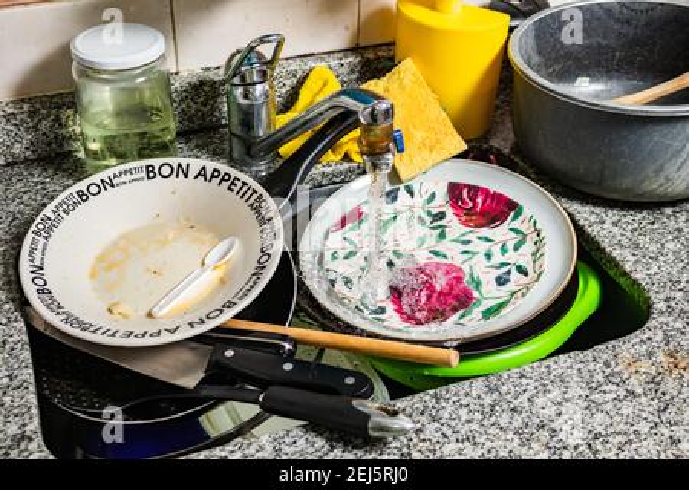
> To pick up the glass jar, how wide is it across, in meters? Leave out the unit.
0.09
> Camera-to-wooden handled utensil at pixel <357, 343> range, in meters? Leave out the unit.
1.17
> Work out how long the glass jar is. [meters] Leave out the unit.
0.13
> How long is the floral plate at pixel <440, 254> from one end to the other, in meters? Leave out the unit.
0.26
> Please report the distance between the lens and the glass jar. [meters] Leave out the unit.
1.31
